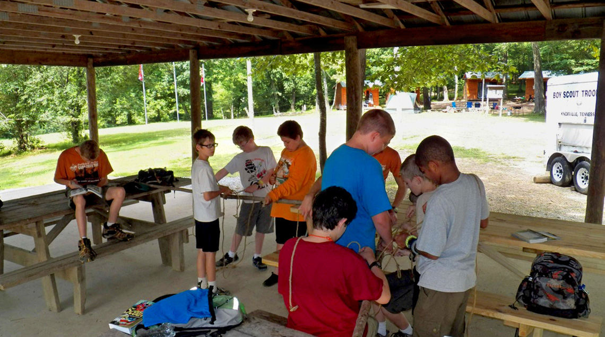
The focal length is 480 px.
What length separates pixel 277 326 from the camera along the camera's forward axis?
2354 mm

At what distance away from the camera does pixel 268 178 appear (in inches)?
200

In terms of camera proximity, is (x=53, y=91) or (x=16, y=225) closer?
(x=16, y=225)

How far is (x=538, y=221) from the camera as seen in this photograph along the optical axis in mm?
4105

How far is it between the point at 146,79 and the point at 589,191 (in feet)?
110

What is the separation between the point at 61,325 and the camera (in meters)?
4.18

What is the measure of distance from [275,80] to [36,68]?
2177cm

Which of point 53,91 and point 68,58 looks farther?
point 53,91

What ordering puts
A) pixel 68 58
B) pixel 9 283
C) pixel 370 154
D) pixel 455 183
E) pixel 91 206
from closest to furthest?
pixel 455 183 → pixel 370 154 → pixel 9 283 → pixel 91 206 → pixel 68 58

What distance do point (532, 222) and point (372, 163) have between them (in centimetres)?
205

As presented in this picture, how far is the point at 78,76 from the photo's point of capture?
25.0 meters

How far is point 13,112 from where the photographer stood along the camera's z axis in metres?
22.0

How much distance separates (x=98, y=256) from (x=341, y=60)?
9.32 metres

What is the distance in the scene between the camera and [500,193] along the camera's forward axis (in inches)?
421

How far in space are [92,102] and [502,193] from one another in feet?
30.7

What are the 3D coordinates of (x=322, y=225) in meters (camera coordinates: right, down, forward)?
(0.09, 0.26, 2.21)

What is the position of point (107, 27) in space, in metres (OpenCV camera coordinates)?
(-2.73, -1.97, 6.69)

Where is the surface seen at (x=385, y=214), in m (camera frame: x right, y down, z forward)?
(0.49, 0.27, 2.79)

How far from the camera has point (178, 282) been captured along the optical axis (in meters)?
5.11

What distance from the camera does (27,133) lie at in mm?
22031

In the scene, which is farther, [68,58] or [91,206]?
[68,58]

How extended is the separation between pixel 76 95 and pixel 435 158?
24771 millimetres

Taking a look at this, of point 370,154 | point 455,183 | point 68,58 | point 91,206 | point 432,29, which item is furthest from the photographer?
point 68,58
